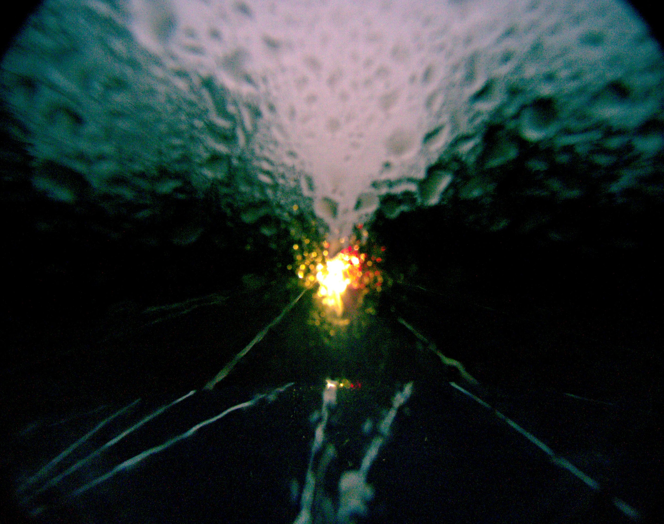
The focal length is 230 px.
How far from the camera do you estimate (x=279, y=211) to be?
99.4ft

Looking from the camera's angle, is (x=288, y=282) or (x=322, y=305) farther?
(x=288, y=282)

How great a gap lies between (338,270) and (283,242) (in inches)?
423

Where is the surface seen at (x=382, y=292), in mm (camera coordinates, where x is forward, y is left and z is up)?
(12623, -2659, -1490)

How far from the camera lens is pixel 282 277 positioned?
1116 inches

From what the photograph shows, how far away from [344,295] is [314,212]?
3589 cm

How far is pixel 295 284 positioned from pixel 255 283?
17.7ft

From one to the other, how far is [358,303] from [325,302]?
1372mm

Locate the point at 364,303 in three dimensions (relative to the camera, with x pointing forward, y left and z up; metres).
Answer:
(9.26, -1.25, -1.53)

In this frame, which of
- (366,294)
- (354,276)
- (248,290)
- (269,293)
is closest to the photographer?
(366,294)

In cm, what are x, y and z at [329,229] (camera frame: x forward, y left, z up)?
(7979, 132, 1209)

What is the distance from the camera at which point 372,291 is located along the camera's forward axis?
497 inches

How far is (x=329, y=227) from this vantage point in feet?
259

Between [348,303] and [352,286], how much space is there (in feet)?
20.1

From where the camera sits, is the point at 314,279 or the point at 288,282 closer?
the point at 288,282

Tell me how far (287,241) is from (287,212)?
298 inches

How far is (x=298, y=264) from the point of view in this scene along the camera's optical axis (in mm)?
53694

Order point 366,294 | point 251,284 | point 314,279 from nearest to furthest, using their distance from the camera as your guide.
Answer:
point 366,294 < point 251,284 < point 314,279

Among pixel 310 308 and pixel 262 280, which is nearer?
pixel 310 308

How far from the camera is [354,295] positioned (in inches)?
451

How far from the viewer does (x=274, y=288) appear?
16.7 meters

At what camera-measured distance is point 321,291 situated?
44.4 feet

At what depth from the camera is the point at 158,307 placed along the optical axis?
1068 centimetres
